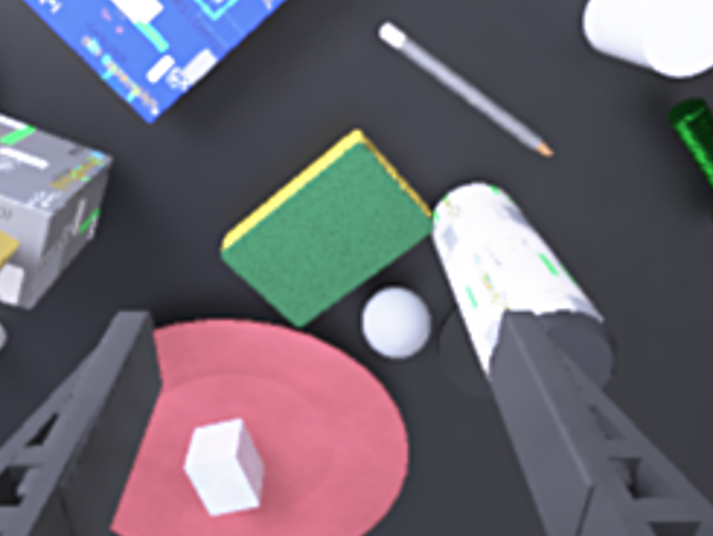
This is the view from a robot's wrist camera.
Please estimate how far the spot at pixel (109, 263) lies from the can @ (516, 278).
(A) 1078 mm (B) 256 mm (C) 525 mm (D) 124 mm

B

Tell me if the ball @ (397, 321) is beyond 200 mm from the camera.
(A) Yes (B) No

A

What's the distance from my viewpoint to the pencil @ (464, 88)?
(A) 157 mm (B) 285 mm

B

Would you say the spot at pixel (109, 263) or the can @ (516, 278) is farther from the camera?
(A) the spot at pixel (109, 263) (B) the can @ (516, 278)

A

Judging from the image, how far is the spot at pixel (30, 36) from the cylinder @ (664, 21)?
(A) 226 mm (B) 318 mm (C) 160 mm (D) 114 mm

B

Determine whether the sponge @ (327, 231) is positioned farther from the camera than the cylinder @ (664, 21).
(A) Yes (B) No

A

